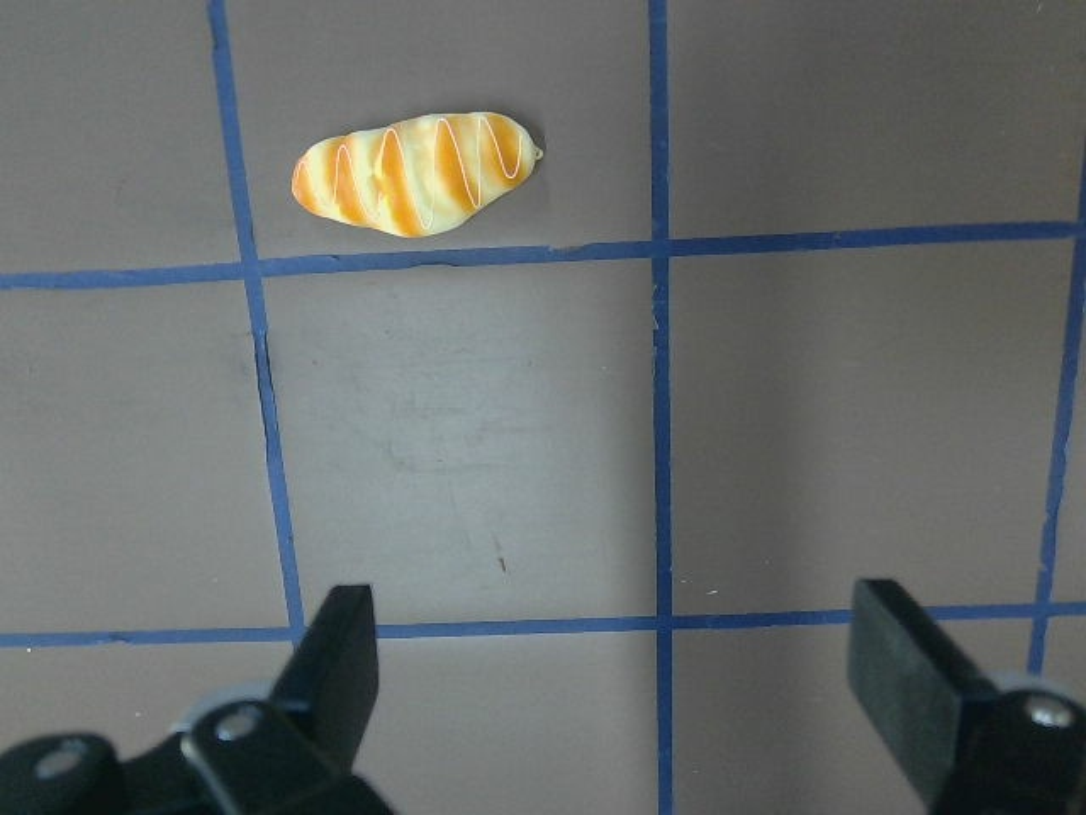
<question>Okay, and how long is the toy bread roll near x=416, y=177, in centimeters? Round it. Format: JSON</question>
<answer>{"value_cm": 13}</answer>
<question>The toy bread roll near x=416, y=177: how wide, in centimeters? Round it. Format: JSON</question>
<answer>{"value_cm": 6}</answer>
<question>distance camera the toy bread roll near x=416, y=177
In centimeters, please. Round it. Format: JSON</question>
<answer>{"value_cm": 41}</answer>
